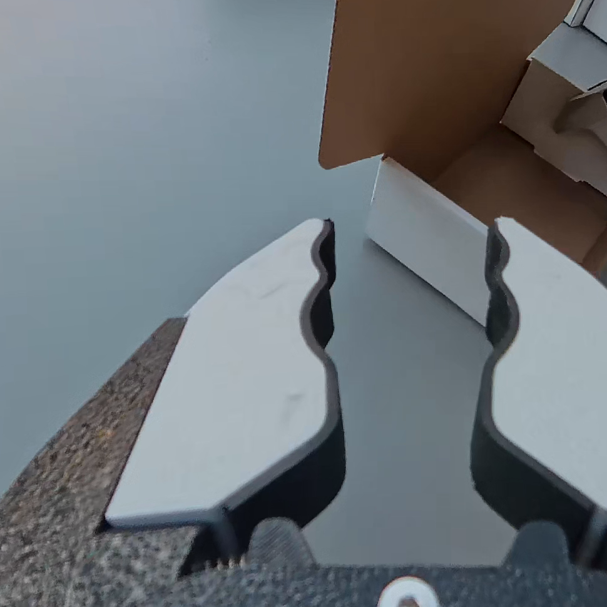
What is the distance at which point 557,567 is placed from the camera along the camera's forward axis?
5.3cm

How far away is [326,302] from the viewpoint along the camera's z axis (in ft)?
0.339

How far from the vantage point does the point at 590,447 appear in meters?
0.063

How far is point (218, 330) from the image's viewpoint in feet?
0.311

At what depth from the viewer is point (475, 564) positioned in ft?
0.611

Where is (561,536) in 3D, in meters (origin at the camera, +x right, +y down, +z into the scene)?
(0.030, 0.027, 0.055)

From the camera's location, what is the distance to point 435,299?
0.248 m

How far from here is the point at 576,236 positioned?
0.893 feet

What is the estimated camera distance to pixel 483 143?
0.308 meters

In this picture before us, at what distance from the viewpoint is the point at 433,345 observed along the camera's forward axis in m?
0.235
